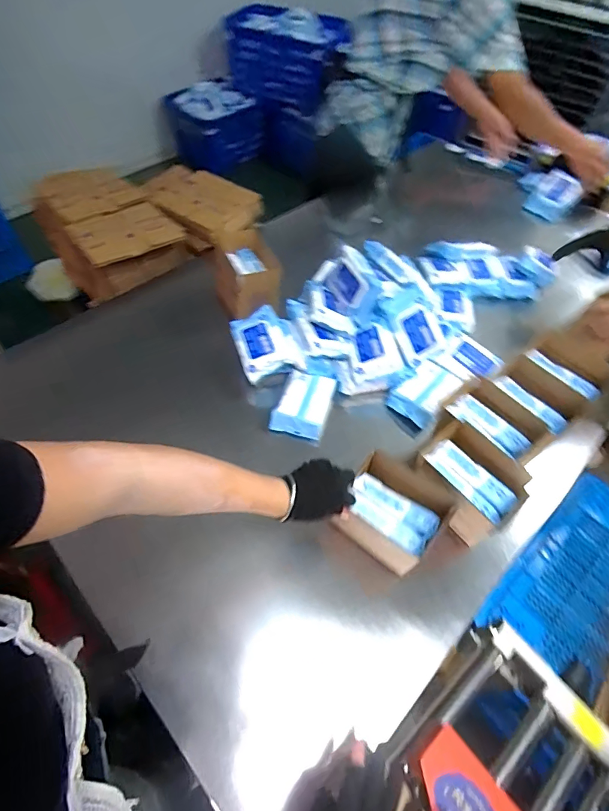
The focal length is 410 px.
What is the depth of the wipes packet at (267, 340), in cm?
95.1
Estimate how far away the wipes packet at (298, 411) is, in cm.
90.0
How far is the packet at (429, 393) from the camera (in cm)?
93.4
